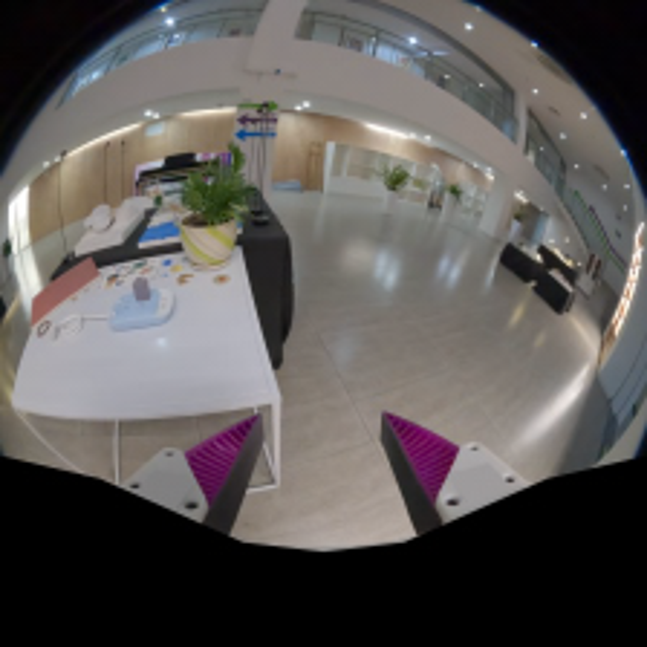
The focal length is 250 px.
How far into the scene is the spot at column 174, row 353, counting from the camera?
0.44 metres

Range to the wide shiny floor at column 405, row 304?
2.32 metres

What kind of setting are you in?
You are in a spacious indoor hall or lobby with an upper level behind glass railings.

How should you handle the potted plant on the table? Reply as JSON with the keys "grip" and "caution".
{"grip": "hold the pot firmly by its sides rather than the leaves", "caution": "keep it upright and move it slowly so that it does not tip"}

In terms of distance to the camera, which is greater: the potted green plant at column 212, row 203 or the spot at column 270, row 275?
the spot at column 270, row 275

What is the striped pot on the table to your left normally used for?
It is normally used to hold a growing or decorative plant.

